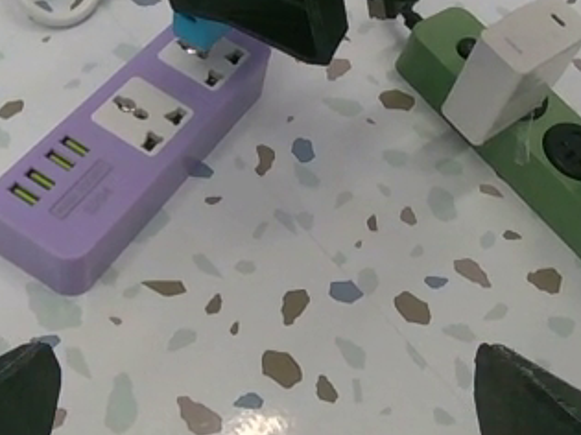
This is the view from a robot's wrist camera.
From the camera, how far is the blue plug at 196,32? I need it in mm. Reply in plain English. Roughly 312 mm.
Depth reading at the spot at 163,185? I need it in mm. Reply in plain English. The spot at 163,185 sits about 315 mm away.
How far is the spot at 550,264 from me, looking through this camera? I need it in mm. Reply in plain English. It's 364 mm away.
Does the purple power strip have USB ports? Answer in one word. Yes
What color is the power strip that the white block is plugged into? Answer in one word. Green
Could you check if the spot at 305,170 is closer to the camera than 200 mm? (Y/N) N.
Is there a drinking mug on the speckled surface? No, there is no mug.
